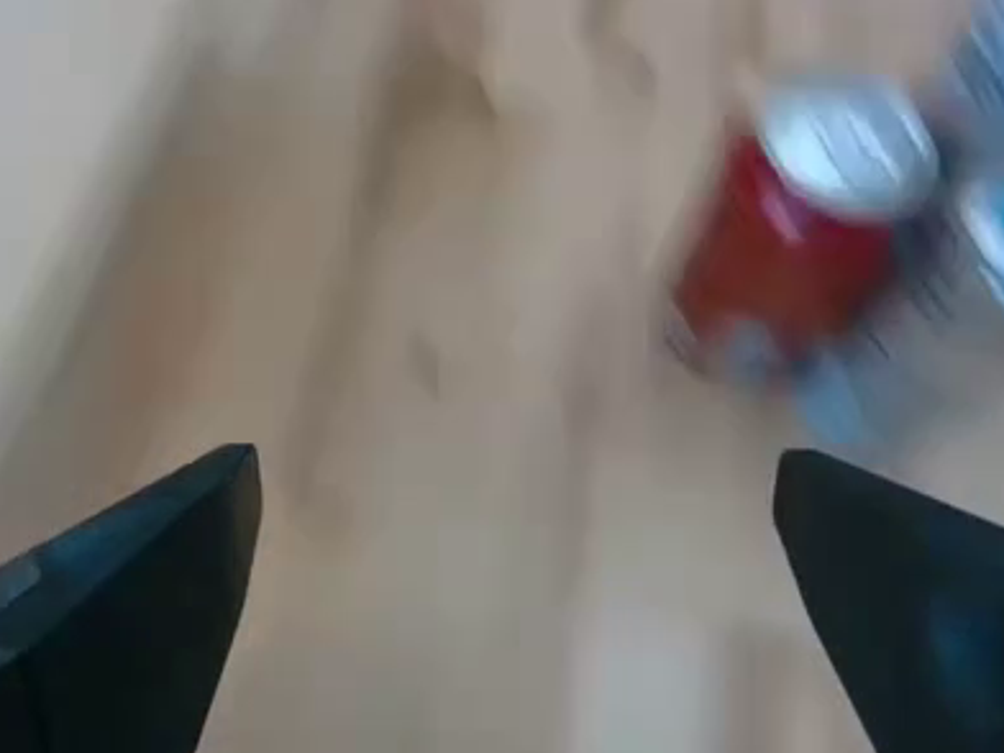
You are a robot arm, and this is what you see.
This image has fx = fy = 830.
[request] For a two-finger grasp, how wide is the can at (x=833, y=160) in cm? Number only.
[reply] 6.5
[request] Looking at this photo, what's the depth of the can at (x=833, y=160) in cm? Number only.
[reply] 25.1
